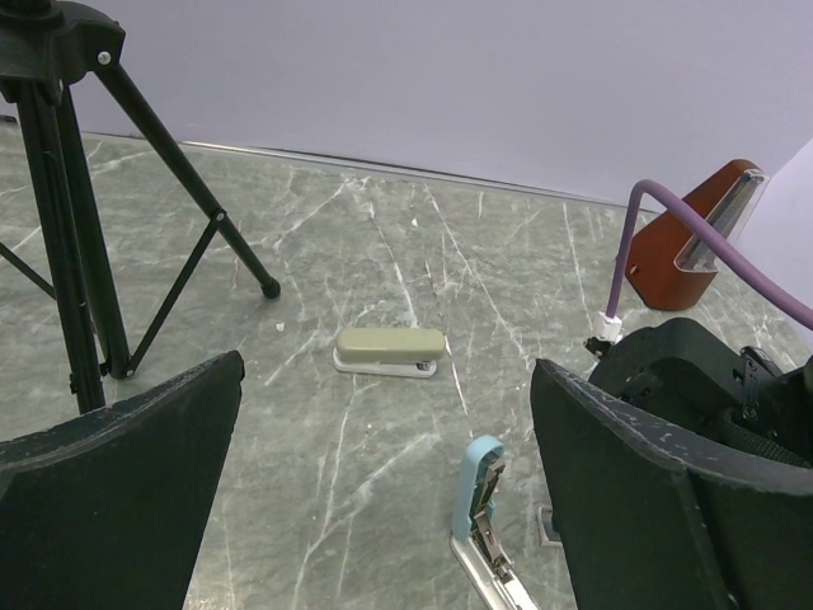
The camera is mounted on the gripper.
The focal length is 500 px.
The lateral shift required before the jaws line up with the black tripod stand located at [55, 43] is 14.3 centimeters to the left.
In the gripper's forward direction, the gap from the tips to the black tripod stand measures 13.4 centimeters.
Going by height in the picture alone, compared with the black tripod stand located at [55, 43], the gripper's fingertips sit lower.
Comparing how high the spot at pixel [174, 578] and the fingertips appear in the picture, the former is lower.
